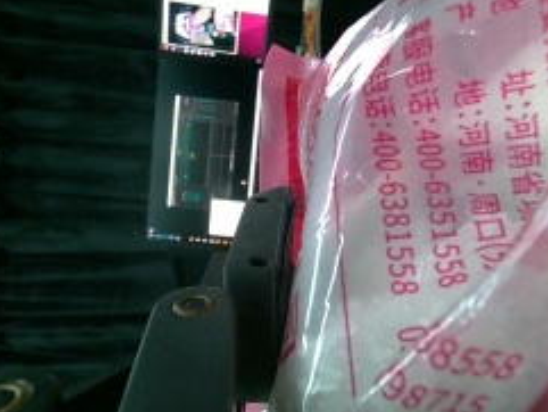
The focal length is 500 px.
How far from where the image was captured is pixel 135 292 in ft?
7.005

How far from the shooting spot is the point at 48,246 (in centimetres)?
214.5

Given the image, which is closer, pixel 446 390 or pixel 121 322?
pixel 446 390

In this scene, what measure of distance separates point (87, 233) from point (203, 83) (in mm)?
816

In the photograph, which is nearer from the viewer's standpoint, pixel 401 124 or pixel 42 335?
pixel 401 124

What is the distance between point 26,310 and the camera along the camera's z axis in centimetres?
218.4

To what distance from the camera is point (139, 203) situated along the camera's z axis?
2.097m

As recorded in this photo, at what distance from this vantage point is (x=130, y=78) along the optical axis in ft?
6.693

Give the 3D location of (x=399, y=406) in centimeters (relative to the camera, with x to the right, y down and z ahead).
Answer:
(1.7, 2.8, 6.6)

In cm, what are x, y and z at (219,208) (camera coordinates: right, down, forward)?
(-19.8, 1.0, 187.2)

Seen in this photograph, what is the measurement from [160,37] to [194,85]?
205 millimetres

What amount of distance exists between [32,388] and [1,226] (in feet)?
7.679

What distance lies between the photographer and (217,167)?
1.860m

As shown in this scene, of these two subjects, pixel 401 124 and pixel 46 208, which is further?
pixel 46 208

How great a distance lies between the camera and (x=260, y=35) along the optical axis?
71.26 inches

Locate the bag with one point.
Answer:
[524,185]

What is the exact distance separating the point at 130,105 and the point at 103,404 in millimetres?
2098

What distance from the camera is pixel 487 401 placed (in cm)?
6.2
